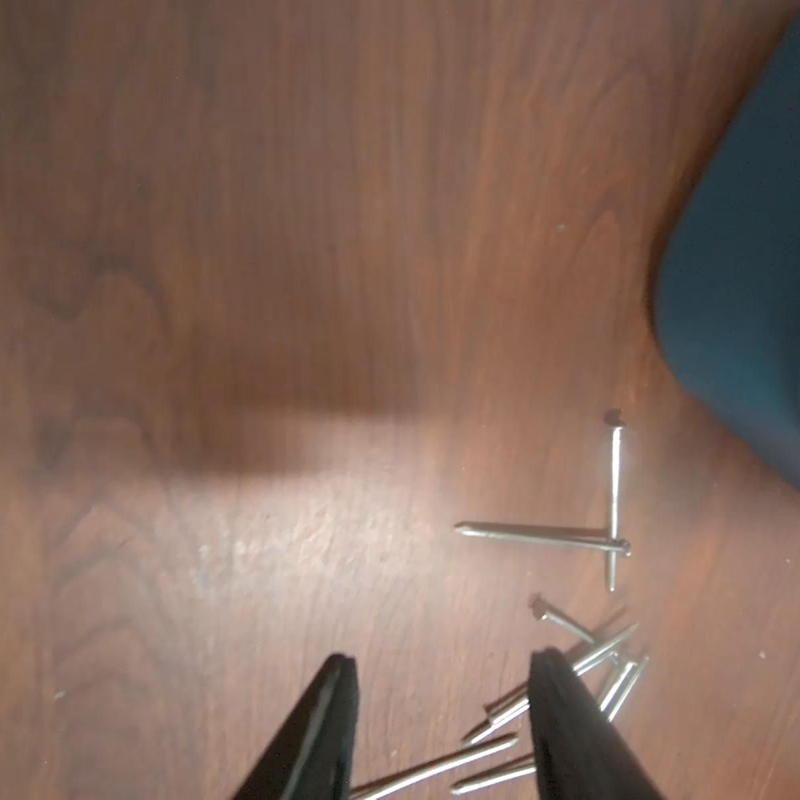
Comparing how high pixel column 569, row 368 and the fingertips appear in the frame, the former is higher.
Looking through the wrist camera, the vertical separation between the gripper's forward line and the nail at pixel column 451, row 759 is 4.7 inches down.
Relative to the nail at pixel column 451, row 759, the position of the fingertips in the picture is higher.
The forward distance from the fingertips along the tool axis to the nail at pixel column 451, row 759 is 1.6 inches.
